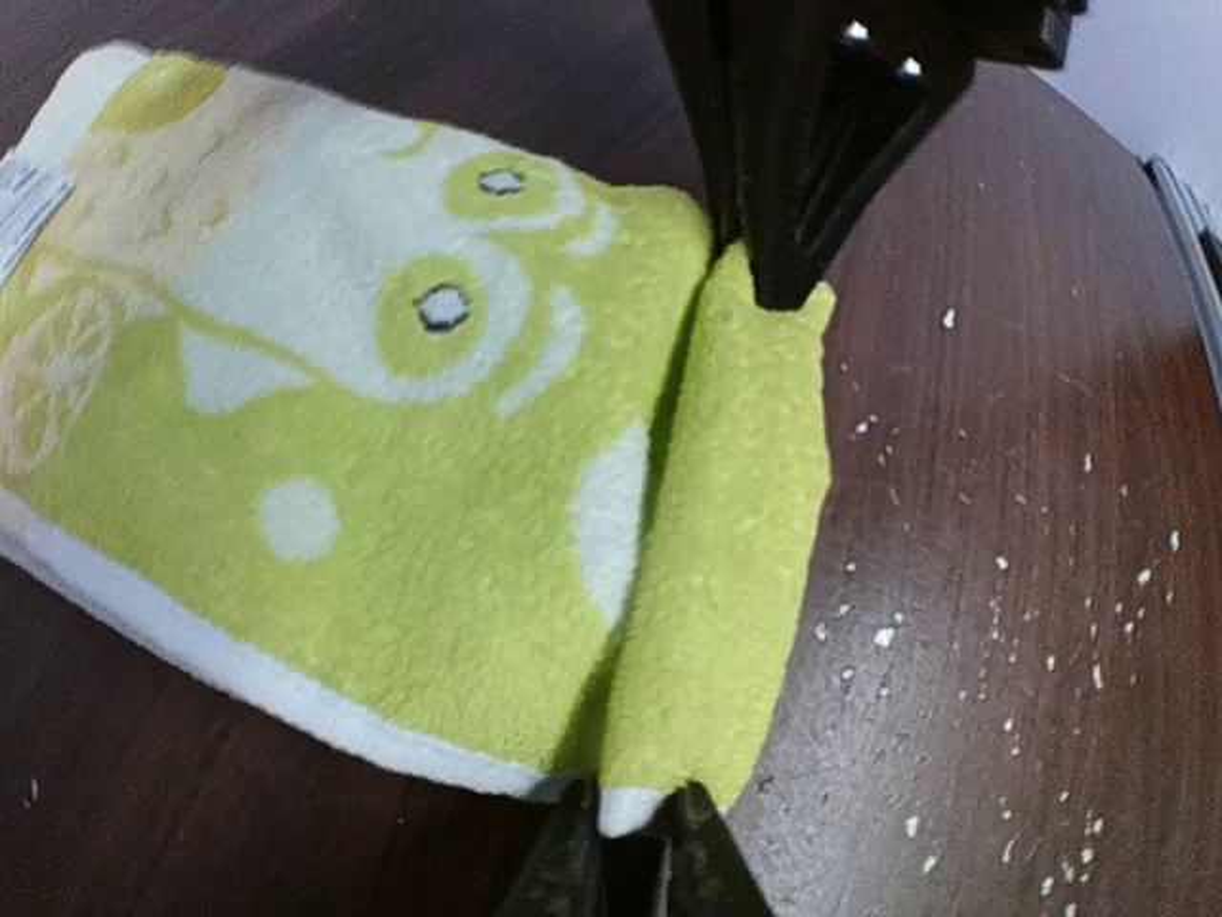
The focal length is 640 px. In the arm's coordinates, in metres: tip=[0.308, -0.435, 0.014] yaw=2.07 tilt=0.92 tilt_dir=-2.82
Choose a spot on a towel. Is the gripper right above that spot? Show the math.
Towel: at (401, 421)
Where the gripper would land: (634, 810)
Error right in the picture ≈ -0.043 m
Error up in the picture ≈ 0.057 m
Picture right, in the arm's axes = (cos(yaw), sin(yaw)) = (cos(2.07), sin(2.07)) = (-0.479, 0.878)
Picture up, in the arm's axes = (-sin(yaw), cos(yaw)) = (-0.878, -0.479)
Move = error right × picture right + error up × picture up = -0.043 × (-0.479, 0.878) + 0.057 × (-0.878, -0.479) = (-0.029, -0.065) m
Goal = tip + move = (0.308, -0.435) + (-0.029, -0.065) = (0.279, -0.500) m
Length of the move = √((-0.029)² + (-0.065)²) = 0.071 m
Lined up (within 0.02 m)? 0.071 ≥ 0.02, so no
